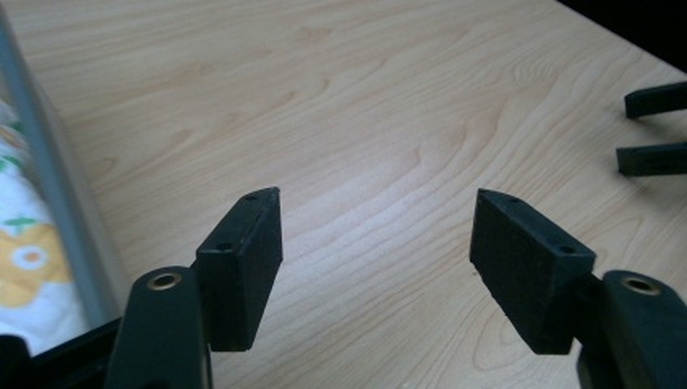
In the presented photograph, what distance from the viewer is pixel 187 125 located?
247mm

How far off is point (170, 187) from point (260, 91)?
0.104 m

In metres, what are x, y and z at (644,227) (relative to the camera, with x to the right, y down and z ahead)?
(0.211, 0.023, 0.245)

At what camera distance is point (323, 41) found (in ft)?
1.058

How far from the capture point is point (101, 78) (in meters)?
0.263

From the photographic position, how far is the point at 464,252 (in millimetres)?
216

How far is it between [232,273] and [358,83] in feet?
0.824

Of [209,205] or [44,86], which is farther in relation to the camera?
[44,86]

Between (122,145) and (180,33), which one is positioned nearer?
(122,145)

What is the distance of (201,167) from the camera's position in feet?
0.750

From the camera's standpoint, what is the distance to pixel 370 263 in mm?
204

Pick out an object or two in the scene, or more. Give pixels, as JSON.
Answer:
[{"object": "bin wall", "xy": [62, 195]}]

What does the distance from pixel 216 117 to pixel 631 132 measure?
0.346 meters

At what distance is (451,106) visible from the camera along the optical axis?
0.293 metres

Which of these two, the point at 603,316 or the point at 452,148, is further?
the point at 452,148

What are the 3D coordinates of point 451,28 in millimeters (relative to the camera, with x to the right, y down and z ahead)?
(111, -173, 363)

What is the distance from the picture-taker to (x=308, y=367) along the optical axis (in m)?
0.170

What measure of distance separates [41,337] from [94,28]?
279 millimetres
